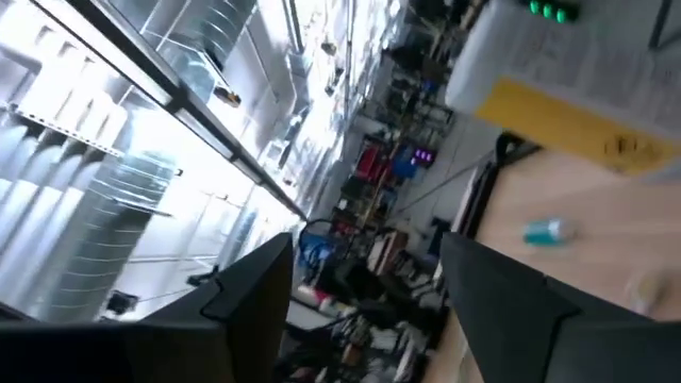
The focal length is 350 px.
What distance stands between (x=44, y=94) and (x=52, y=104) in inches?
2.70

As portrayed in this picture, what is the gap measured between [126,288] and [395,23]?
5.025 metres

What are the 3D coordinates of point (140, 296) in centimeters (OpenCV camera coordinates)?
(-231.1, 124.8, 400.2)

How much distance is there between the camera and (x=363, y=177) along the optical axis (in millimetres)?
5957

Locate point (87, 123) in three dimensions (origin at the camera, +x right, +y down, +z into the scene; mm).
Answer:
(-1468, -383, 2000)

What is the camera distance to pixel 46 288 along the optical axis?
7.415ft

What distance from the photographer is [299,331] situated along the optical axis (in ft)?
7.870

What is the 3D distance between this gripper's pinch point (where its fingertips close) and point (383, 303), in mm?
484

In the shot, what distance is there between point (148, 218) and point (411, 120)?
14.388ft

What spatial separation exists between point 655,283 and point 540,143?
0.155 meters

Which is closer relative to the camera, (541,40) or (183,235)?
(541,40)

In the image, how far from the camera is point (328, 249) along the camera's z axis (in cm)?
344.6

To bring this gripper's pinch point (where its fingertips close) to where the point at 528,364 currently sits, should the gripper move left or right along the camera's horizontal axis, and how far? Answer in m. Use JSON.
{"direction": "right", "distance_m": 0.027}

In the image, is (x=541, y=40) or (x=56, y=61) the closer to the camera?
(x=541, y=40)

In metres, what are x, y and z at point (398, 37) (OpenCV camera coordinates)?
(0.917, -2.333, 5.288)

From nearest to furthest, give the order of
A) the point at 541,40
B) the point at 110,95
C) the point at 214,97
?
1. the point at 541,40
2. the point at 110,95
3. the point at 214,97

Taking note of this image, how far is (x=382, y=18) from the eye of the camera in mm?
5211

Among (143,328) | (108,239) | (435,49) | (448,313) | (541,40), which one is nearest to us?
(143,328)

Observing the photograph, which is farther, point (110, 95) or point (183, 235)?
point (183, 235)

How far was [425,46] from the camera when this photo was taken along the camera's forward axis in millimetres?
5168

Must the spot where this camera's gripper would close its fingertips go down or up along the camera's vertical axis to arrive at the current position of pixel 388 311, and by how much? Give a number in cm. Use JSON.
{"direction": "down", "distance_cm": 17.7}

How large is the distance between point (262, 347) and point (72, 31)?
1806mm

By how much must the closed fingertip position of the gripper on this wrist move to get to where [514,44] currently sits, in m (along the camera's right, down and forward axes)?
(0.140, -0.143, 0.185)

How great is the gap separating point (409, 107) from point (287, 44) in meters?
2.244

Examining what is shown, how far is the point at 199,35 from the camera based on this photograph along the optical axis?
264.6cm

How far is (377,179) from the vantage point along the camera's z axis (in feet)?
19.687

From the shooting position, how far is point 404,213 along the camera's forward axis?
6.284m
